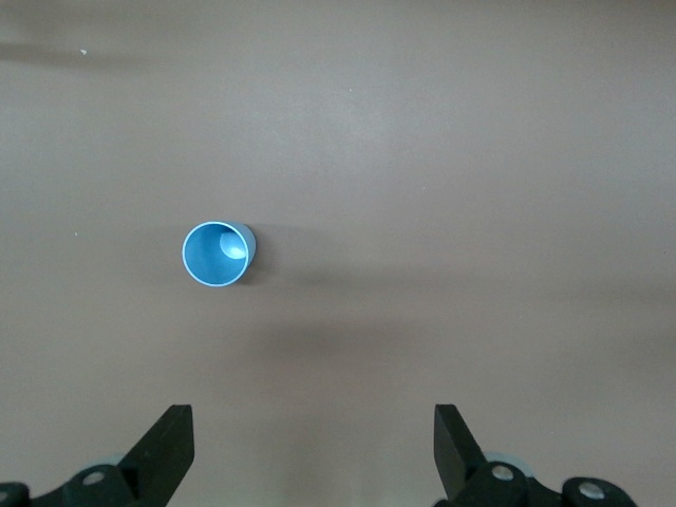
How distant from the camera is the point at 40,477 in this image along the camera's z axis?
2.164ft

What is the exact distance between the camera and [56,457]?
0.653 meters

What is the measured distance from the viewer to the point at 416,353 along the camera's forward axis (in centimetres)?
62.1

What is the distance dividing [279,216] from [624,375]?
584 mm

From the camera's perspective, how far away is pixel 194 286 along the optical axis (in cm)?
59.7

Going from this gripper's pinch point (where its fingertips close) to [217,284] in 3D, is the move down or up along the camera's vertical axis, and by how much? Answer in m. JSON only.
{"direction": "up", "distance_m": 0.030}

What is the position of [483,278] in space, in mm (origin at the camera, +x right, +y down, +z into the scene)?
(207, 30, 597)

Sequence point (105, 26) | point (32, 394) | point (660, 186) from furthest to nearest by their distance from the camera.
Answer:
1. point (32, 394)
2. point (660, 186)
3. point (105, 26)

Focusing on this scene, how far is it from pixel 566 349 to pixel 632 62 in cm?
40.8

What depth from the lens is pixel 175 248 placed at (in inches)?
23.01

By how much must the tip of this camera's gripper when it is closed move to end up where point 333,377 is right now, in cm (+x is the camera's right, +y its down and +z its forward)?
(-0.2, 12.1, 46.4)

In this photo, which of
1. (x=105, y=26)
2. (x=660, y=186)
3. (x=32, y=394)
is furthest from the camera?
(x=32, y=394)

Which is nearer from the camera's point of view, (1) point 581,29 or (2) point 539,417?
(1) point 581,29

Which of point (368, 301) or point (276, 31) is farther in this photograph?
point (368, 301)

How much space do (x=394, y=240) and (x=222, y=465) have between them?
1.499ft

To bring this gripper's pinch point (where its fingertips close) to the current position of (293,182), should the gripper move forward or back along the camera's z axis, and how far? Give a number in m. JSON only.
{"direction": "forward", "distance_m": 0.402}

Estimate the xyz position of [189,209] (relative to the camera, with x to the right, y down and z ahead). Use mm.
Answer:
(-213, -68, 573)

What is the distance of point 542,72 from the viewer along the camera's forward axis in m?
0.539

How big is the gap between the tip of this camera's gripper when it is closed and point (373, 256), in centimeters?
43.3

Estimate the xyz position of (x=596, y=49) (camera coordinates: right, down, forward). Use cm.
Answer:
(33.5, -27.5, 53.3)

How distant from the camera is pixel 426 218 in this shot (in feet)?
1.897

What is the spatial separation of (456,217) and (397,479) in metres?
0.436

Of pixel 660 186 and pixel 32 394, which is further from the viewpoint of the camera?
pixel 32 394

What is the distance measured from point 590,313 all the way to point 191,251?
57.7 centimetres

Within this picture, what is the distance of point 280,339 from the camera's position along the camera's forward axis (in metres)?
0.614

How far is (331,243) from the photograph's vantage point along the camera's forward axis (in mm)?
585

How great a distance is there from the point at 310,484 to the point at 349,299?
0.324m
